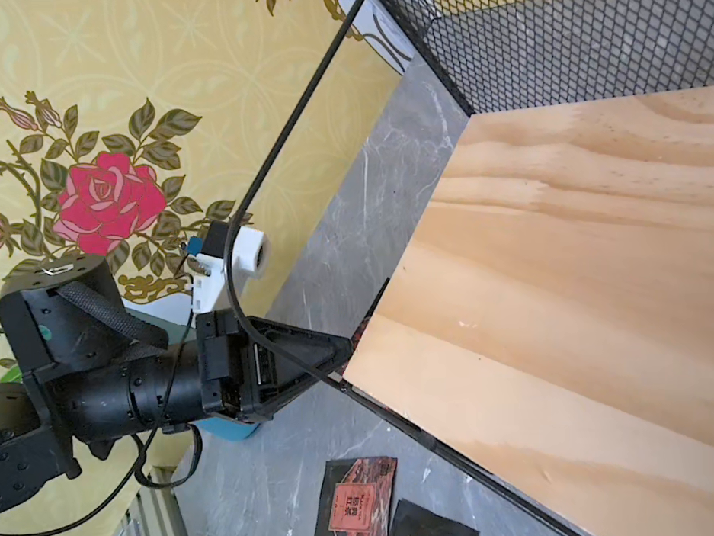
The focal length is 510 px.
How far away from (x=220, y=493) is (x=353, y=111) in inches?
20.79

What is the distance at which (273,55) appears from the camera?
0.722 meters

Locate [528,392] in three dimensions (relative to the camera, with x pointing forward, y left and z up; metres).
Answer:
(0.179, -0.061, -0.041)

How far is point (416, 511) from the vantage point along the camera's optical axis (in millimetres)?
386

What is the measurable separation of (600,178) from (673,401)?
8.7 cm

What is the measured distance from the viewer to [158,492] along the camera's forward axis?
2.284 ft

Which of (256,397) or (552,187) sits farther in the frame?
(256,397)

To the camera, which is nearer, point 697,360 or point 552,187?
point 697,360

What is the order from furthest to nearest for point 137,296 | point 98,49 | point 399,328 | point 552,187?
point 137,296, point 98,49, point 399,328, point 552,187

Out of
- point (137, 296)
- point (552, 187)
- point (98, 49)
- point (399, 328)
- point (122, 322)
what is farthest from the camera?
point (137, 296)

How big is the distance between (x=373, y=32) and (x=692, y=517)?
2.445 feet

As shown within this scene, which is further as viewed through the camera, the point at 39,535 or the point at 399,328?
the point at 39,535

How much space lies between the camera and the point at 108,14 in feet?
2.022

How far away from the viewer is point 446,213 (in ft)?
0.838

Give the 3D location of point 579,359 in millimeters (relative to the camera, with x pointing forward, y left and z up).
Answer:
(171, -75, -29)

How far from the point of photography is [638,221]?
0.179 meters

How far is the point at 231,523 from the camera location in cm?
55.3

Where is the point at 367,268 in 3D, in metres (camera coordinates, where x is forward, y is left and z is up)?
(0.588, -0.014, -0.002)

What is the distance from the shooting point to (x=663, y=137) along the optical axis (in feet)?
0.617

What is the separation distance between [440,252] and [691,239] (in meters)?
0.105

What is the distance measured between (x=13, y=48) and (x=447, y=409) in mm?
620

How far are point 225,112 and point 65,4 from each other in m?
0.203

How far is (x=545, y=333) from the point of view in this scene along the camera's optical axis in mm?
184
